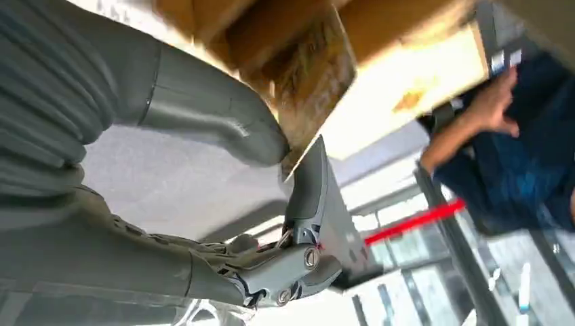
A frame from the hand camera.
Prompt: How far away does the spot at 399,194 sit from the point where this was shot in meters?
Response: 2.95 metres.

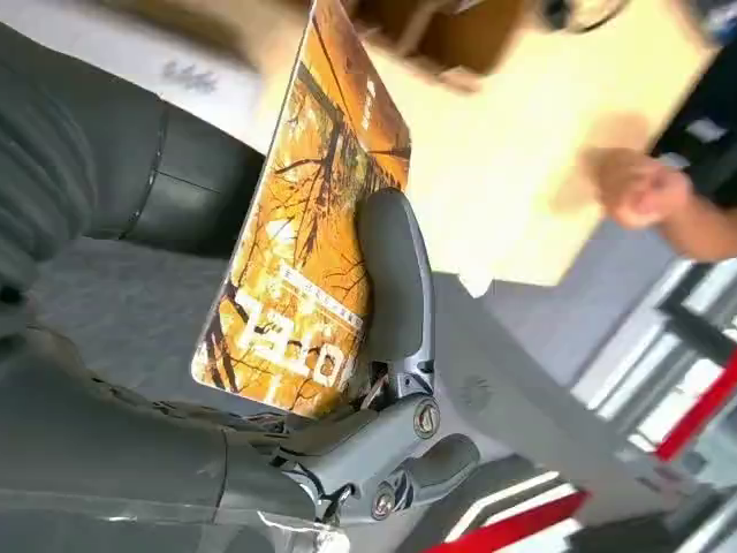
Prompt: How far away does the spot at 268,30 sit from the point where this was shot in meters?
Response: 0.26 metres.

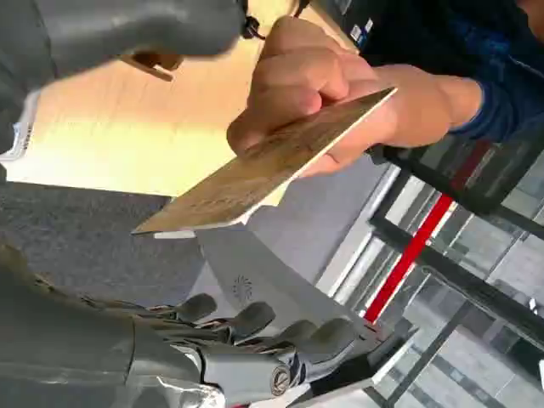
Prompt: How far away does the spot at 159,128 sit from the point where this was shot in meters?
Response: 0.41 metres.

